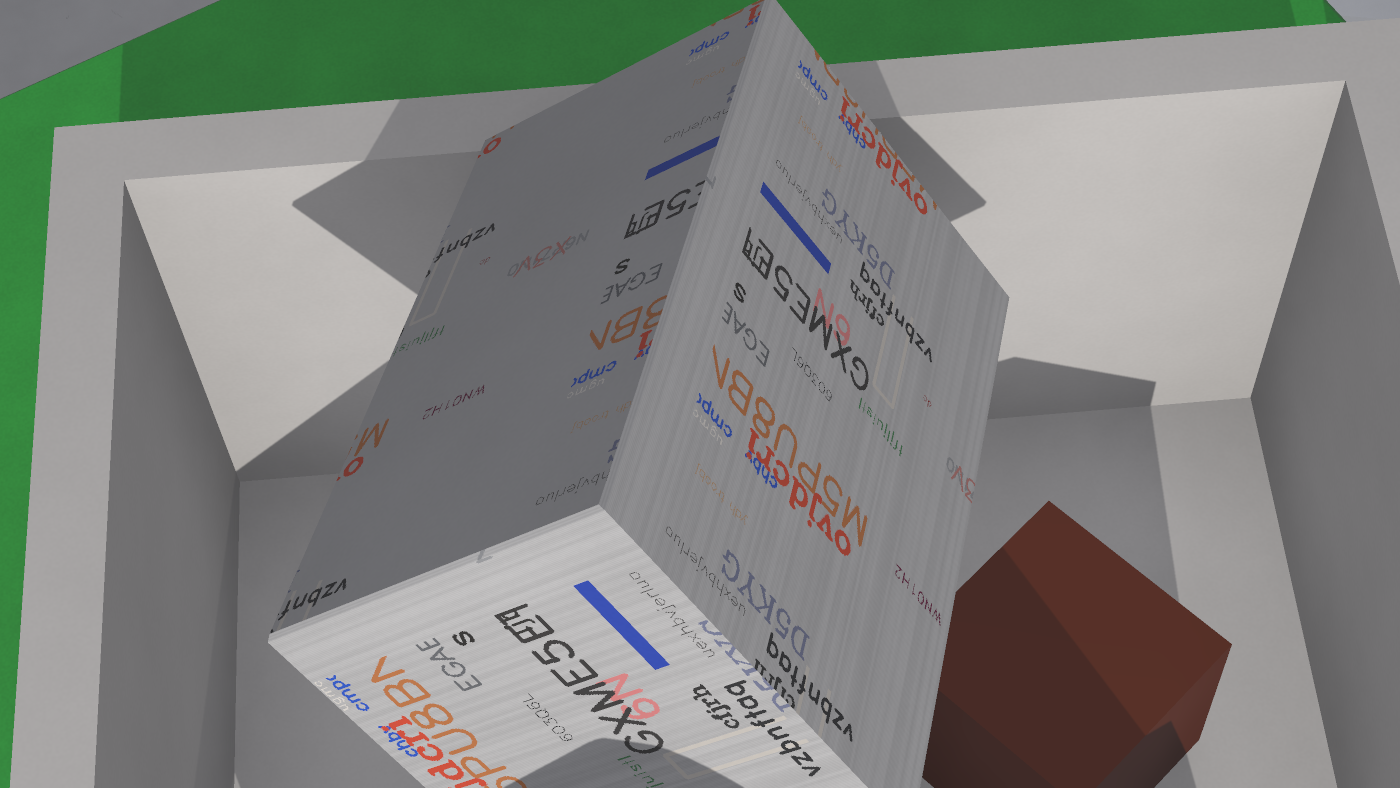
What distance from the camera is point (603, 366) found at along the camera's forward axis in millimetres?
383

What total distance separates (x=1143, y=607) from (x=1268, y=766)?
0.058 meters

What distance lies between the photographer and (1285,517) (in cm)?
55.8

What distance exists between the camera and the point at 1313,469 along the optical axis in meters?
0.530

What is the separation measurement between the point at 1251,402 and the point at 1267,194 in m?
0.082

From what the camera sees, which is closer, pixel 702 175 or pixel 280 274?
pixel 702 175

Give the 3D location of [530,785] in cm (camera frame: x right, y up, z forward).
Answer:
(-2.7, -6.2, 40.2)

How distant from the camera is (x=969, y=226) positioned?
0.513m

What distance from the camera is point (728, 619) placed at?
1.212 ft

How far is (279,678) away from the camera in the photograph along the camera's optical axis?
1.813ft

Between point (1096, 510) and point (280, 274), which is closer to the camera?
point (280, 274)

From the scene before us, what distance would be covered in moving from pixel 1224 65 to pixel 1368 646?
11.8 centimetres

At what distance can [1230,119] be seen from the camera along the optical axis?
0.489m

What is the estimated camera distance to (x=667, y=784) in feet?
1.293

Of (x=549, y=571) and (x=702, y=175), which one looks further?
(x=702, y=175)

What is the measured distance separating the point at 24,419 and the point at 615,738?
0.835ft

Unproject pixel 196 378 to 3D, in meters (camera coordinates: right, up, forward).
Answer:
(-0.106, 0.003, 0.536)
